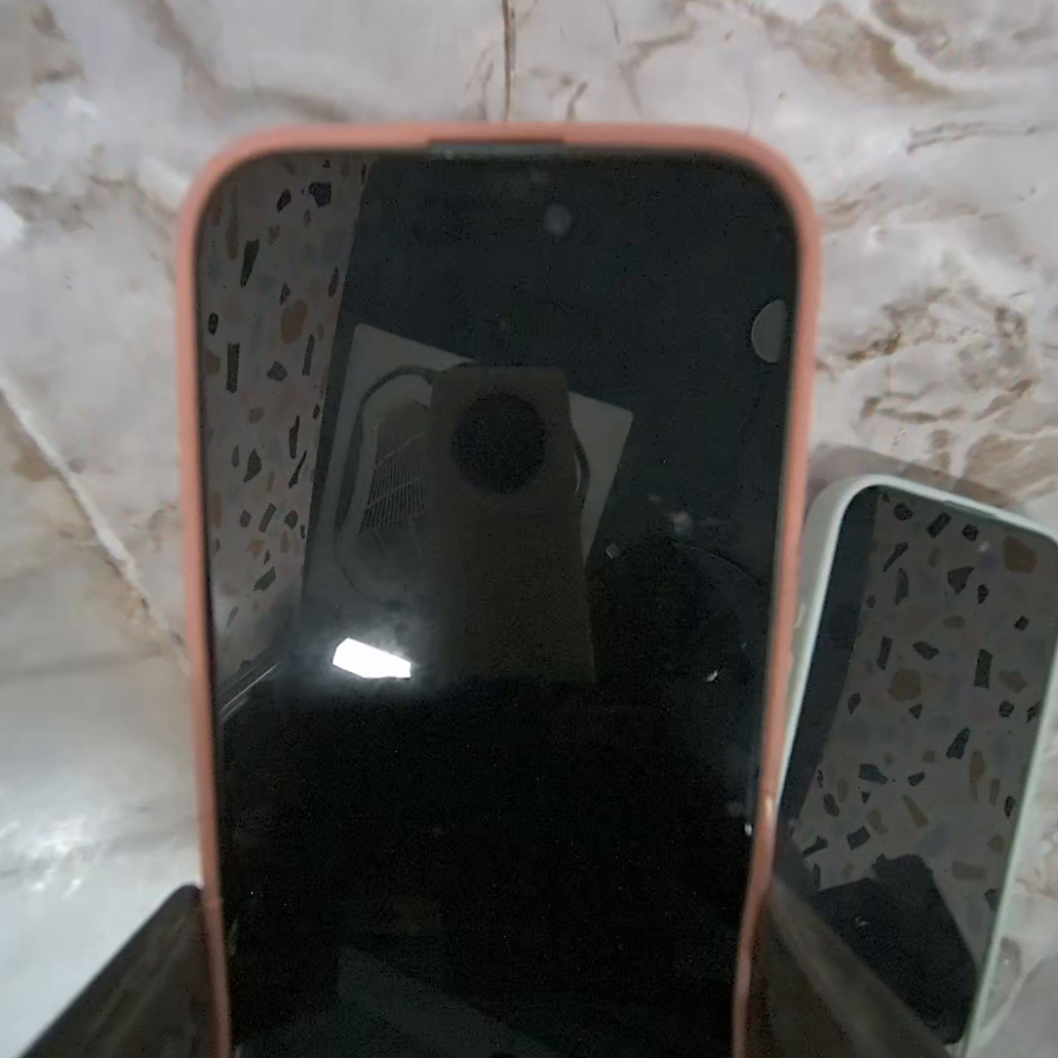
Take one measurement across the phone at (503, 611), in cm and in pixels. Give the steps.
Actual span ≈ 7.1 cm
Edges: (189, 611), (795, 611)
Span in pixels = 795 - 189 = 606 px
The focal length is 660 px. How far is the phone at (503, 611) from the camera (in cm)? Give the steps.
Depth = focal length · actual span / span in pixels = 660 · 7.1 / 606 = 7.7 cm
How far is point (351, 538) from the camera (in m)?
0.076
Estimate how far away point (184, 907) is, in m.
0.087
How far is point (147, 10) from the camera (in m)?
0.131
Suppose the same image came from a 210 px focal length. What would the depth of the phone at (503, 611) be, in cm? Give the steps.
Depth = focal length · actual span / span in pixels = 210 · 7.1 / 606 = 2.5 cm
